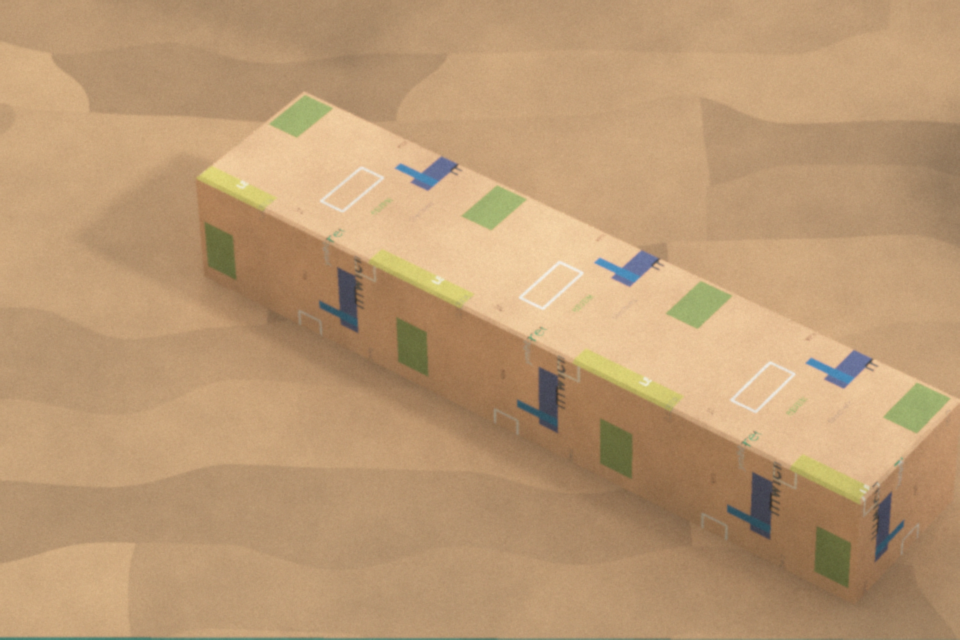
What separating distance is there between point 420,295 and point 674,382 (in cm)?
7.1

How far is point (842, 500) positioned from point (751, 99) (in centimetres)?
19.3

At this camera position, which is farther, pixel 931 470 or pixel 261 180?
pixel 261 180

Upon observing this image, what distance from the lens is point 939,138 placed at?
3.470ft

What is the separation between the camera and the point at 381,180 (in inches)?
39.15

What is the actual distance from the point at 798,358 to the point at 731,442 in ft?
0.108

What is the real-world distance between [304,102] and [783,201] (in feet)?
0.428

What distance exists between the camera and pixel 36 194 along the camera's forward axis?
1.047 meters

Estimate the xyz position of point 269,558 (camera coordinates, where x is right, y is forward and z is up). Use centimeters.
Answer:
(-5.1, 94.3, -5.8)

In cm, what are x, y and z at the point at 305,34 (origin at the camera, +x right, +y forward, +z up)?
(-4.9, 109.7, 8.0)

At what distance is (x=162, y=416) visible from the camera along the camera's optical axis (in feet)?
3.220

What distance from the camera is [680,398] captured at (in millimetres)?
932

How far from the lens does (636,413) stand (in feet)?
3.078

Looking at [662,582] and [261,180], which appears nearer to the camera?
[662,582]

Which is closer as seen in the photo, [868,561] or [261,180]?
[868,561]

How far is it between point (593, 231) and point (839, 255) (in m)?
0.079

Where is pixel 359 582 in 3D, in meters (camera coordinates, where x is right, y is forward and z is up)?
(-0.029, 0.937, -0.063)

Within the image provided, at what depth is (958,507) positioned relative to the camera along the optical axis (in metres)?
0.952

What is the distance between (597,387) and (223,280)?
0.403 ft

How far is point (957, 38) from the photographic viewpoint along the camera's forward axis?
1.090m

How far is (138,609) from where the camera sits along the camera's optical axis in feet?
3.056
